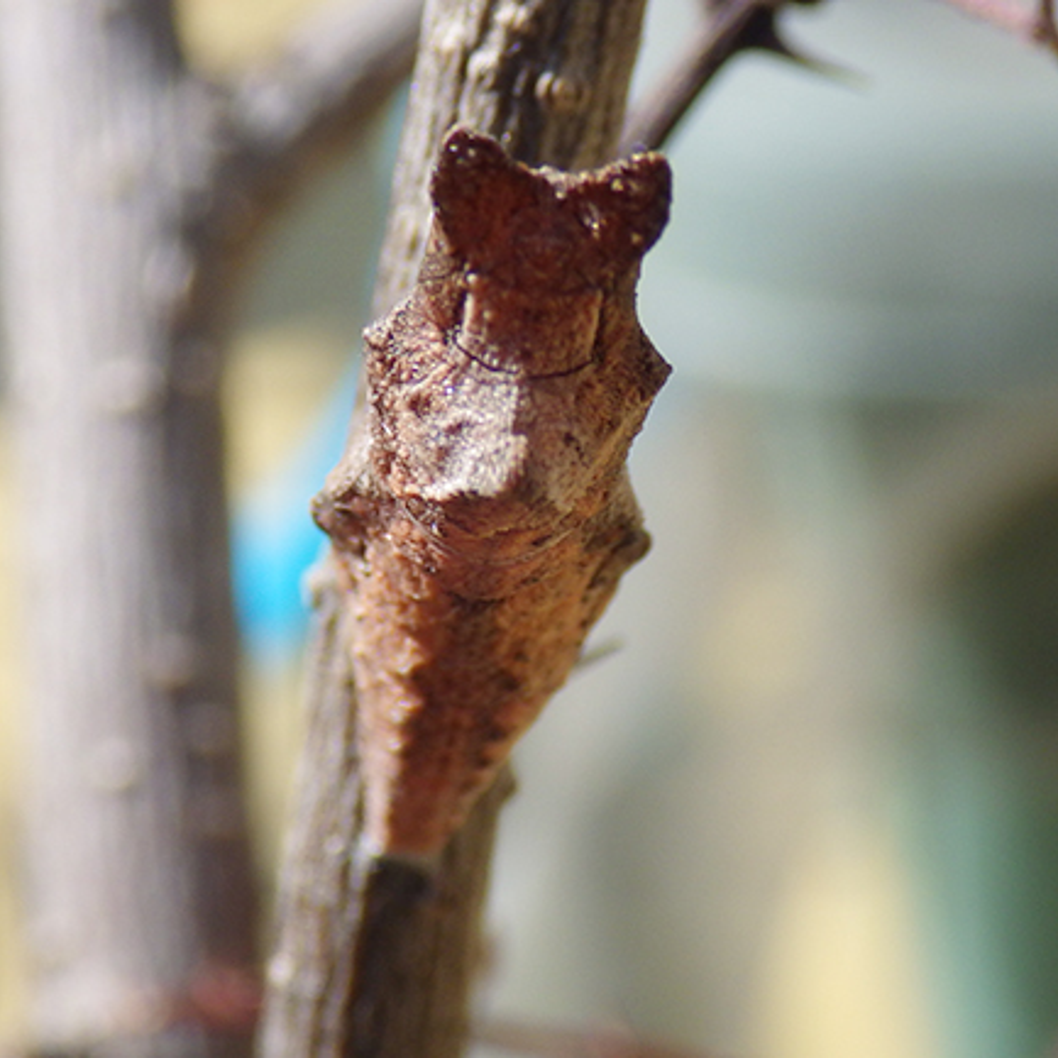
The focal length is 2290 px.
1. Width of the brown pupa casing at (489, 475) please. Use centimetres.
1.3 centimetres.
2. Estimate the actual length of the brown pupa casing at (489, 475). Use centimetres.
3.3 centimetres.
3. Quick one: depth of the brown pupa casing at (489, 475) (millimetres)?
107 millimetres.
